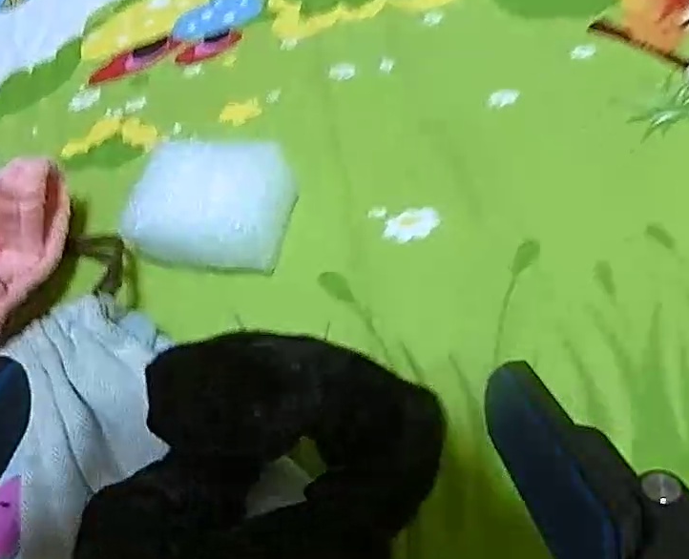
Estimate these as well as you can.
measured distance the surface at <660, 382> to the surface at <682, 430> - 0.019m.
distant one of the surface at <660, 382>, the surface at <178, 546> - The surface at <660, 382>.
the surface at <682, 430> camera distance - 0.164m.
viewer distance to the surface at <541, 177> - 0.219m.
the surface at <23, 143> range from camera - 0.291m.
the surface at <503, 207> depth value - 0.216m.
